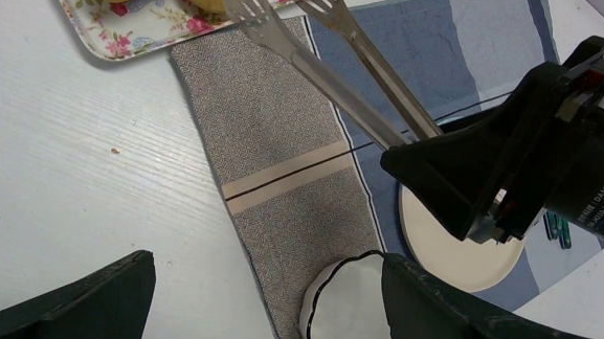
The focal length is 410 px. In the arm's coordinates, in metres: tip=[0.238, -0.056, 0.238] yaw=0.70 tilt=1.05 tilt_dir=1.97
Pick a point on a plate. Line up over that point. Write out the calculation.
Plate: pixel (467, 264)
Spot straight below the gripper: (158, 255)
Error right in the image: about 0.354 m
Error up in the image: about -0.012 m
Image right, in the arm's axes = (cos(yaw), sin(yaw)) = (cos(0.70), sin(0.70)) = (0.765, 0.644)
Image up, in the arm's axes = (-sin(yaw), cos(yaw)) = (-0.644, 0.765)
Move = error right * image right + error up * image up = 0.354 * (0.765, 0.644) + (-0.012) * (-0.644, 0.765) = (0.279, 0.219) m
Target = tip + move = (0.238, -0.056) + (0.279, 0.219) = (0.517, 0.163) m
Length of the move = sqrt(0.279^2 + 0.219^2) = 0.355 m
Already lined up (within 0.02 m)? 0.355 >= 0.02, so no
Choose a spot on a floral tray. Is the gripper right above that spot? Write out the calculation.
Floral tray: pixel (159, 18)
Spot straight below the gripper: (158, 255)
Error right in the image: about -0.007 m
Error up in the image: about 0.207 m
Image right, in the arm's axes = (cos(yaw), sin(yaw)) = (cos(0.70), sin(0.70)) = (0.765, 0.644)
Image up, in the arm's axes = (-sin(yaw), cos(yaw)) = (-0.644, 0.765)
Move = error right * image right + error up * image up = -0.007 * (0.765, 0.644) + 0.207 * (-0.644, 0.765) = (-0.139, 0.154) m
Target = tip + move = (0.238, -0.056) + (-0.139, 0.154) = (0.099, 0.098) m
Length of the move = sqrt((-0.139)^2 + 0.154^2) = 0.207 m
Lined up (within 0.02 m)? 0.207 >= 0.02, so no
